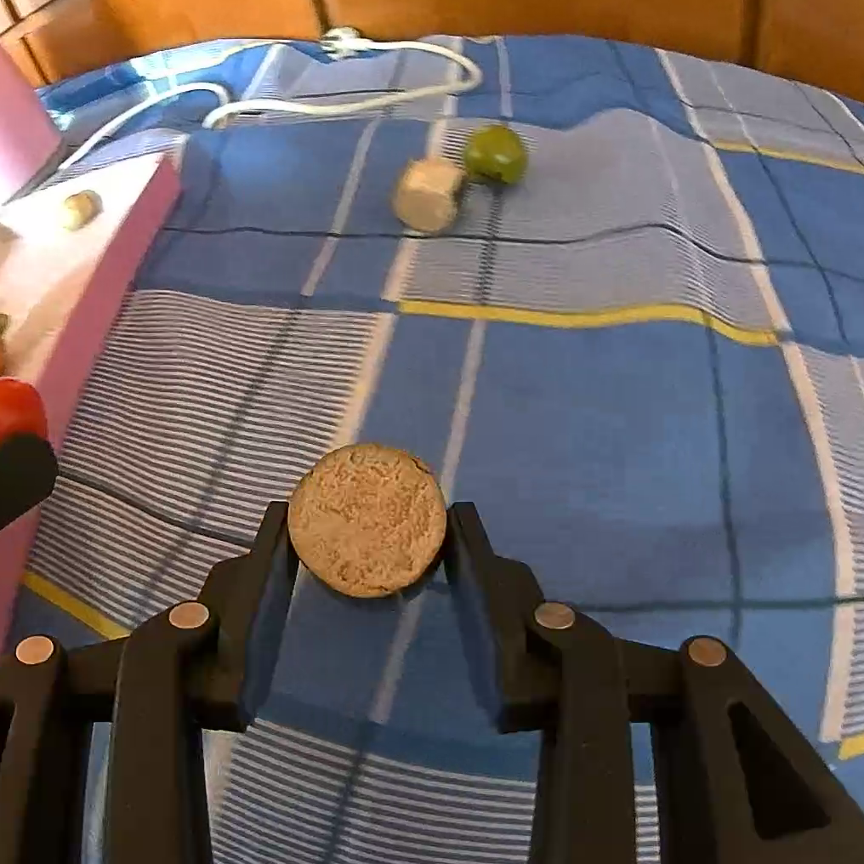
Please work out how wide the brown round fruit at pixel (369, 518) is.
Options: 0.8 cm | 1.6 cm | 3.3 cm | 0.4 cm
Answer: 3.3 cm
The brown round fruit at pixel (369, 518) — depth?
Options: 23.7 cm | 10.6 cm | 15.8 cm
Answer: 10.6 cm
